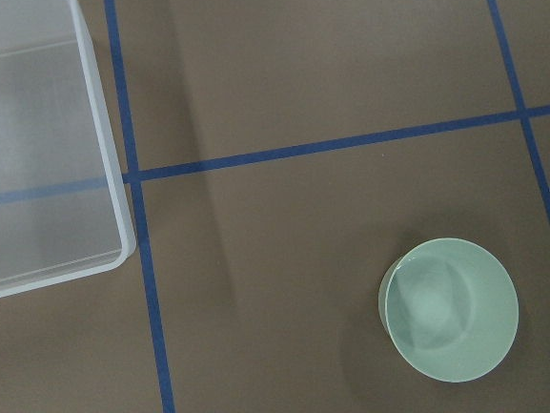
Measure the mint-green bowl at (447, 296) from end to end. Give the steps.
True span ≈ 12.1 cm
Endpoints: (411, 250), (491, 369)
Span in pixels = sqrt((491 - 411)^2 + (369 - 250)^2) = 143 px
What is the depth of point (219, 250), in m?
0.41
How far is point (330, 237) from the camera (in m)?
0.42
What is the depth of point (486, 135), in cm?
45.0
